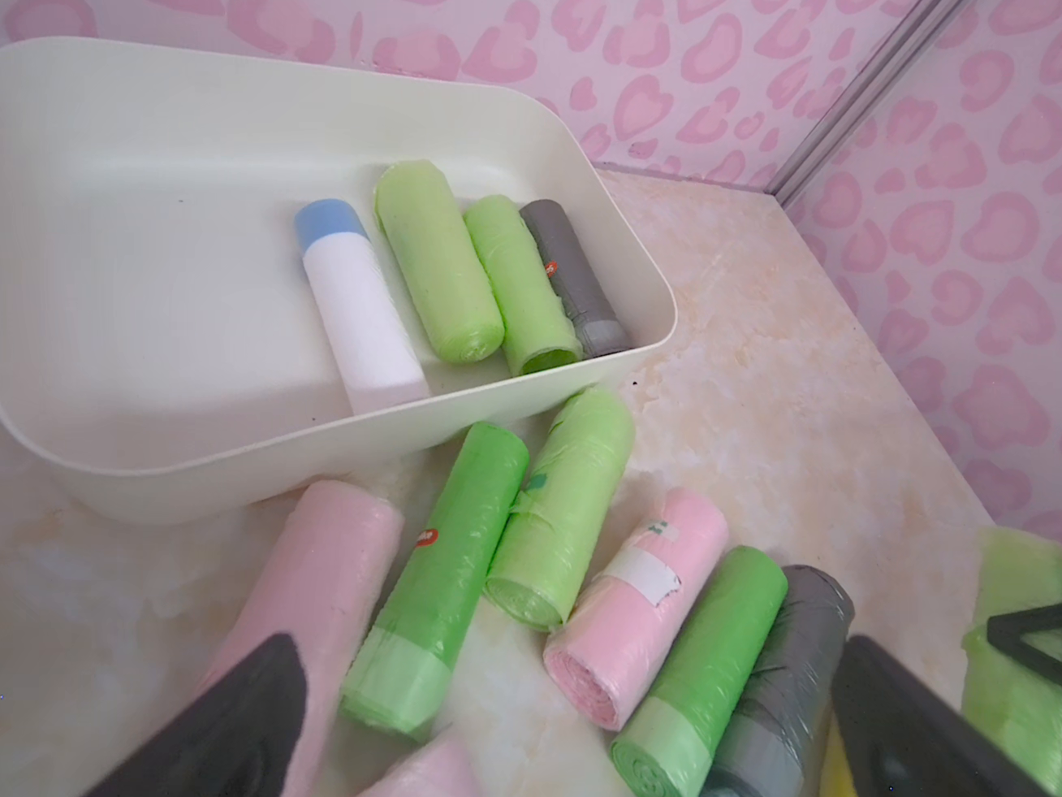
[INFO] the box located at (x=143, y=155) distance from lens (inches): 13.8
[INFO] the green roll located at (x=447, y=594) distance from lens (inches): 10.2
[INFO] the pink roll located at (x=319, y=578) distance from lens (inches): 9.4
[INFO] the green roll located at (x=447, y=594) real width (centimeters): 3.8
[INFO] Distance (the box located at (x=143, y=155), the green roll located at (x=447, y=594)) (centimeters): 32.6
